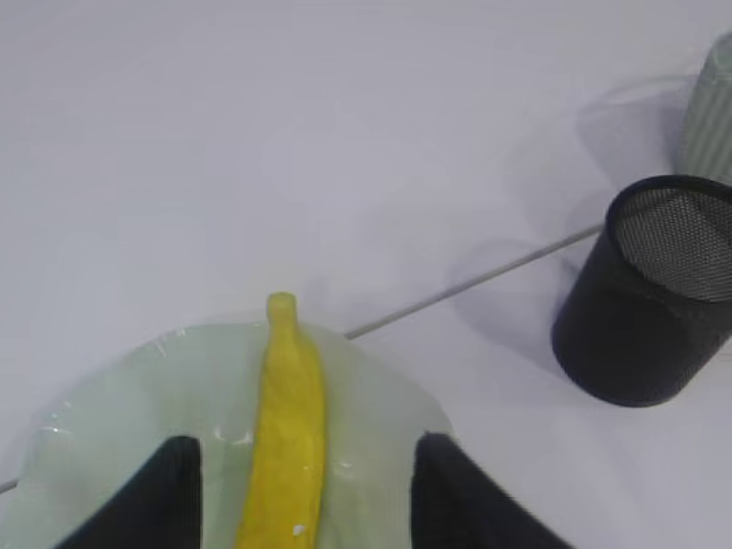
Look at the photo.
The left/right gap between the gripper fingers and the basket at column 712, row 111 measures 24.7 cm right.
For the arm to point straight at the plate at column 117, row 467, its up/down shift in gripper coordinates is 13.1 cm down.
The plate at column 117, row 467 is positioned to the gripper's left.
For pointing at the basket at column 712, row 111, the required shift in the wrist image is up.
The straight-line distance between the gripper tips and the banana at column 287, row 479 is 20.6 cm.
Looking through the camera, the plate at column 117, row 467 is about 35.0 cm away.
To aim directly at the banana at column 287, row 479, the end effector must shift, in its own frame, down.
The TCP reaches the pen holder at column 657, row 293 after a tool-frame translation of 16.1 cm right, 3.3 cm down and 19.0 cm forward.
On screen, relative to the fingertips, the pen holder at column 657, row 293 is higher.
